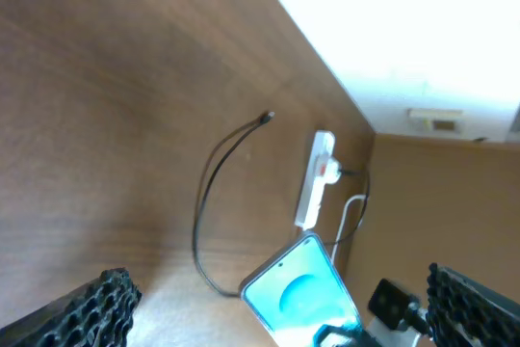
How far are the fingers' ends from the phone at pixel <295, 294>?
Approx. 161 millimeters
